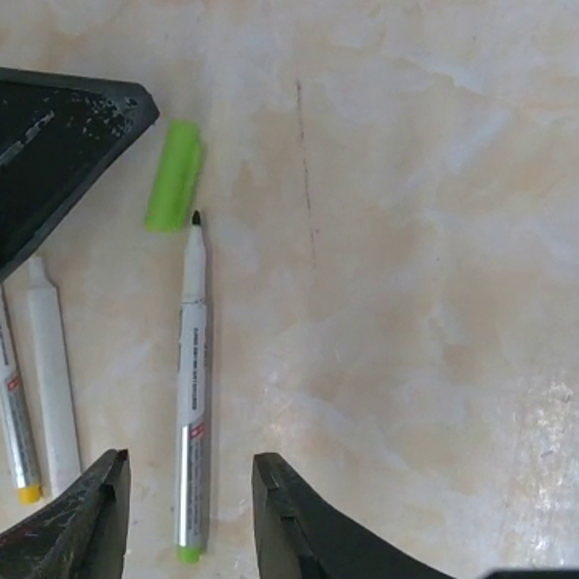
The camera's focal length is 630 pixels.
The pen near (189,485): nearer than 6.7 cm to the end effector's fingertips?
No.
